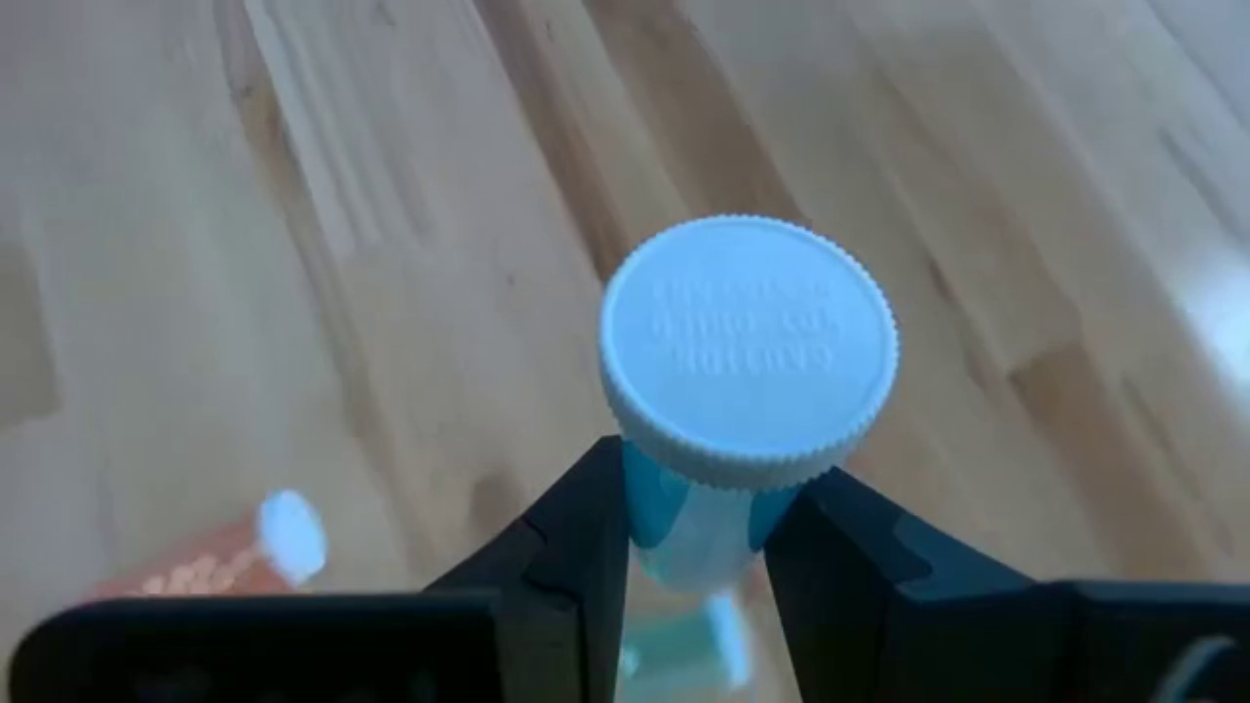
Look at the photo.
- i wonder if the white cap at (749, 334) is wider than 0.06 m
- no
